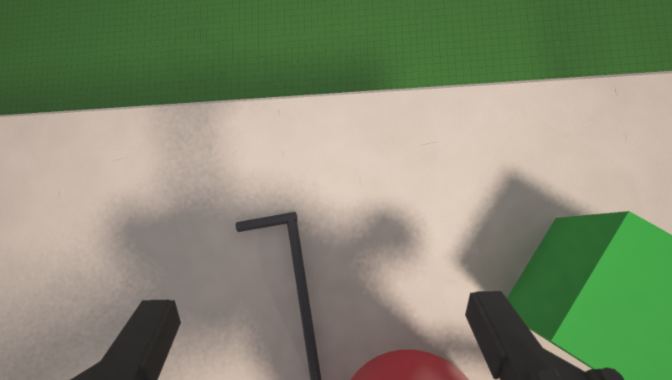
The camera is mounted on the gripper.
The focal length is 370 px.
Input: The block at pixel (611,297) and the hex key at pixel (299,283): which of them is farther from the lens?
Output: the hex key
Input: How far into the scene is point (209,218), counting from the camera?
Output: roughly 7.8 inches
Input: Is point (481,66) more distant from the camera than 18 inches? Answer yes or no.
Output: yes
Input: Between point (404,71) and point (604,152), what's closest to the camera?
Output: point (604,152)
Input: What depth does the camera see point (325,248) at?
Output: roughly 7.4 inches
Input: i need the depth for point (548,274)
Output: roughly 6.1 inches
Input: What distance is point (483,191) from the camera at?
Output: roughly 7.3 inches
